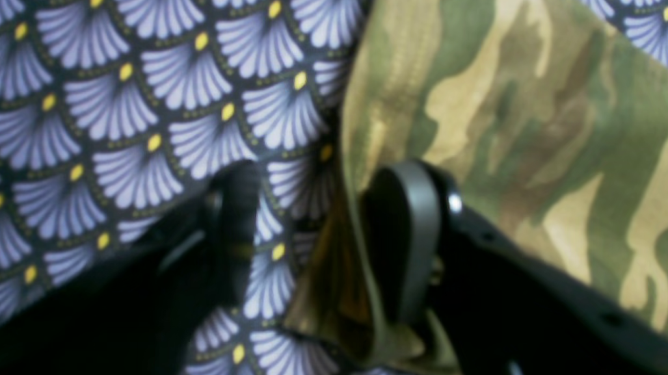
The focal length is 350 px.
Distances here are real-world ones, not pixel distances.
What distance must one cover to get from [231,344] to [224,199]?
0.063 meters

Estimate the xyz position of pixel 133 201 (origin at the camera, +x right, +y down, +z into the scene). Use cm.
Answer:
(-7.1, 0.5, 12.2)

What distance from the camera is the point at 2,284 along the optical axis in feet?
0.388

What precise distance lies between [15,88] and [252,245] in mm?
103

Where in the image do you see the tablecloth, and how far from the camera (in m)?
(94, 98), 0.123 m

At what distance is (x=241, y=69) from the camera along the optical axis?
12.7 centimetres

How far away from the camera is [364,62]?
104 millimetres

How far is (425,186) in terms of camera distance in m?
0.081

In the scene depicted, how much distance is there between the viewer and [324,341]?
12.4 centimetres

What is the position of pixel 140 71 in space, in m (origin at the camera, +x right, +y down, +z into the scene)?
(-0.069, -0.041, 0.125)

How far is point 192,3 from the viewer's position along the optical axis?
0.127 meters

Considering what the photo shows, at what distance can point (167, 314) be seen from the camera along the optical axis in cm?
7.7

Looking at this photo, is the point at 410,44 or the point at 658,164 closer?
the point at 410,44

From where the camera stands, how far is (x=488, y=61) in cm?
11.2

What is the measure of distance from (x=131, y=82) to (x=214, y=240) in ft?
0.247

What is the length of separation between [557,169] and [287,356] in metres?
0.110
